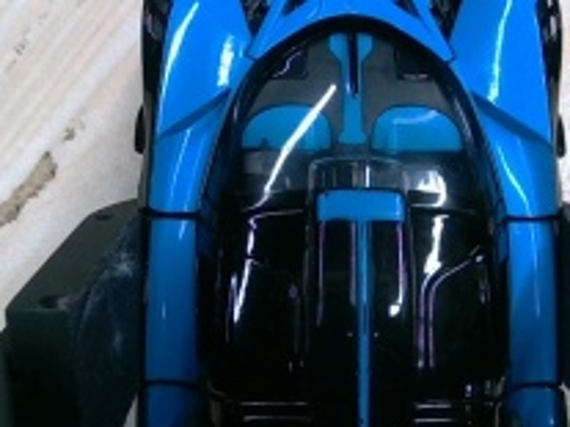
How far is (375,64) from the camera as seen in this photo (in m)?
0.085

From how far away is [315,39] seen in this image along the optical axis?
86mm

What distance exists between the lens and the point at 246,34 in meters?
0.086

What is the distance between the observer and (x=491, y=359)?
78mm

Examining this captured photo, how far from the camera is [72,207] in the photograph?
12.8 centimetres

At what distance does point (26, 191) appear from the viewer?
0.427ft

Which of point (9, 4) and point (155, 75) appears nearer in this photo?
point (155, 75)

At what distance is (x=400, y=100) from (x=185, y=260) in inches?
1.46

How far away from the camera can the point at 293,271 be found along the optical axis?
3.11 inches

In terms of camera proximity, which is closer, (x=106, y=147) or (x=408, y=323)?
(x=408, y=323)

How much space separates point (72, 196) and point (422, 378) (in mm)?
86

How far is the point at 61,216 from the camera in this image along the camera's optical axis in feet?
0.421

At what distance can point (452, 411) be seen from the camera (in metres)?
0.076

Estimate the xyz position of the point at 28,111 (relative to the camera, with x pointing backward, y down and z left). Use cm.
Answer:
(-13.4, -2.3, 5.8)

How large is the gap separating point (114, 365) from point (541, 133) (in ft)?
0.212

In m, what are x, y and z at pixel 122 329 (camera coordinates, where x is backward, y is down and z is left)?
(-0.076, 0.015, 0.020)

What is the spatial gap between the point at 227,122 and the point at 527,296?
0.155 ft

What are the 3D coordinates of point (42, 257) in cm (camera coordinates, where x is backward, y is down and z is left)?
(-12.6, 0.9, 5.1)
